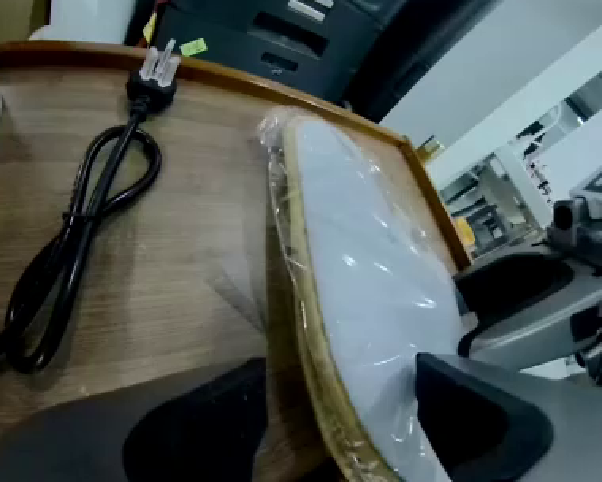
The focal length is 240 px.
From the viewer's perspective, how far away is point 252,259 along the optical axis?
13.7 centimetres

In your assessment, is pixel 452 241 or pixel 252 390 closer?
pixel 252 390

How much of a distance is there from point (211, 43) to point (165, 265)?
2.028 feet

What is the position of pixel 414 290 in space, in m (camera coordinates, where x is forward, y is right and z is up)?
(0.114, 0.059, -0.027)

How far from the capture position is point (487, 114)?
1.387ft

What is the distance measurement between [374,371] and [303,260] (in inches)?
2.32

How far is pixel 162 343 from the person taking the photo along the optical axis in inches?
3.86

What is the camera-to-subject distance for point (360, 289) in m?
0.108

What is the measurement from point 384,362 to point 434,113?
0.686 m

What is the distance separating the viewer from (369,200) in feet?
0.448

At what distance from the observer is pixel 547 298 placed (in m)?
0.080

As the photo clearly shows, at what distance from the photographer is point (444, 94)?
510 millimetres

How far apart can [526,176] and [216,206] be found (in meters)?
0.802

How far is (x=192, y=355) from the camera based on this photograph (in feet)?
0.332

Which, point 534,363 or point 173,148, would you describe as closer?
point 534,363

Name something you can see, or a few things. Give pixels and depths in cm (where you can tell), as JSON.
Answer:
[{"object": "black power cord", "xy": [80, 244]}, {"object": "slippers", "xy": [357, 275], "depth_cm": 11.1}]

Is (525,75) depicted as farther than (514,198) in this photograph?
No

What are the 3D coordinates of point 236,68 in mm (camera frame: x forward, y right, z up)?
(546, -179, 440)
